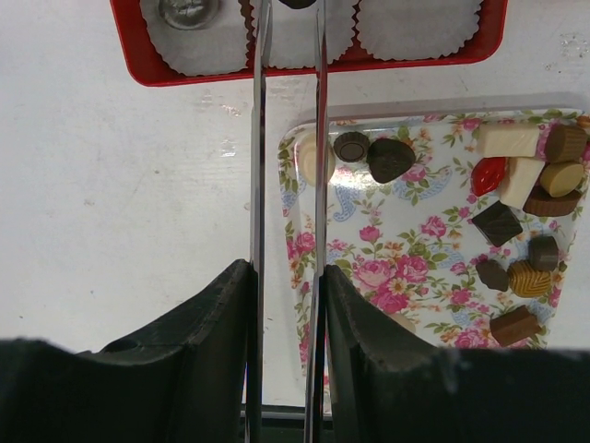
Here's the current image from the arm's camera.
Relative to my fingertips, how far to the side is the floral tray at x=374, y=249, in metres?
0.063 m to the right.

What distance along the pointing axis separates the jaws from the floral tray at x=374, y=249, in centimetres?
About 11.1 cm.

